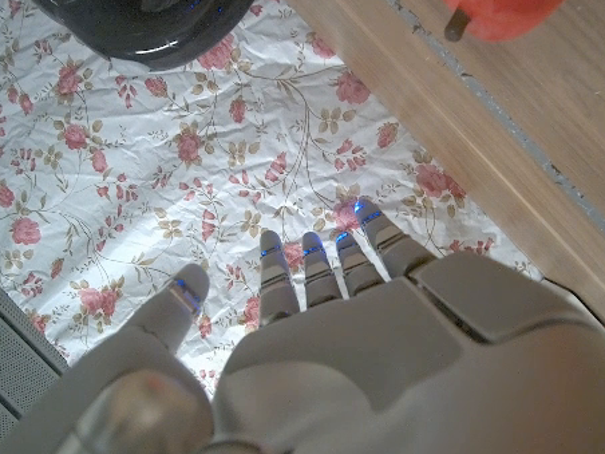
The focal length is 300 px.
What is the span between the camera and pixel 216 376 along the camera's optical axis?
59.5 cm

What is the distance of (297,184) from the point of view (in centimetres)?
54.5

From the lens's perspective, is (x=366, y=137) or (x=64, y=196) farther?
(x=64, y=196)

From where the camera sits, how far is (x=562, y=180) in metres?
0.259

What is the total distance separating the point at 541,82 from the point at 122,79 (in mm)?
663

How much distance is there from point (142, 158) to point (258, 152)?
246 mm

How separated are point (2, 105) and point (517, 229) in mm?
1002

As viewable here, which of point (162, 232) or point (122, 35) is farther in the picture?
point (162, 232)

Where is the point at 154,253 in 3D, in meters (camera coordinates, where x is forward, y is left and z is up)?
(0.618, 0.299, -0.050)

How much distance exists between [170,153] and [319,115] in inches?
11.72

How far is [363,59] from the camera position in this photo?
43.5 centimetres

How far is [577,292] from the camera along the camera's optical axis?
432 millimetres

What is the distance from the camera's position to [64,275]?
65.7 centimetres

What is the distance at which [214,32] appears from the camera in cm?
21.2

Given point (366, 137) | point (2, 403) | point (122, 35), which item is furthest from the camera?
point (2, 403)

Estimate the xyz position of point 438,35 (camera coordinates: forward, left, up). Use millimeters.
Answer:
(251, -116, 149)

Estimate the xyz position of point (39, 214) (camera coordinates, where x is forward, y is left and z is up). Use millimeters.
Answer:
(652, 553, 23)

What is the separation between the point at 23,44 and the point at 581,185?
93.9cm

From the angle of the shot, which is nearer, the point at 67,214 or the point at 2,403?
the point at 67,214

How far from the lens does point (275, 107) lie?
0.550 m

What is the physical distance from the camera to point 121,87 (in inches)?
23.33

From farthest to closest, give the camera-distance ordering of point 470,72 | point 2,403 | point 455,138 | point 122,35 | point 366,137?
point 2,403, point 366,137, point 455,138, point 470,72, point 122,35

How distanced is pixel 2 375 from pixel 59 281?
2.892 ft
